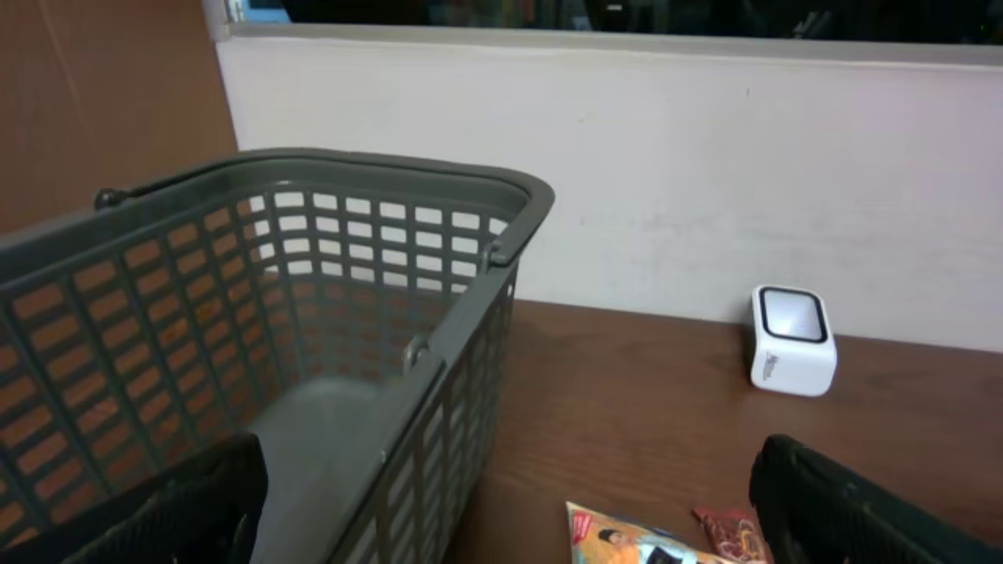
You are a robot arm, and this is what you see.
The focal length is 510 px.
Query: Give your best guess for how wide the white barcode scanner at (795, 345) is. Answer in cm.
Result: 8.9cm
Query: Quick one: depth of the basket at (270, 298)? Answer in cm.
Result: 50.5cm
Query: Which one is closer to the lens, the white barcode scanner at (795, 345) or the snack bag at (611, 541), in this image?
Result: The snack bag
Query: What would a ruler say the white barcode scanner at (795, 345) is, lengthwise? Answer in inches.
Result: 5.3in
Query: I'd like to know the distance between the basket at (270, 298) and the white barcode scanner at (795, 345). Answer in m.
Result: 0.584m
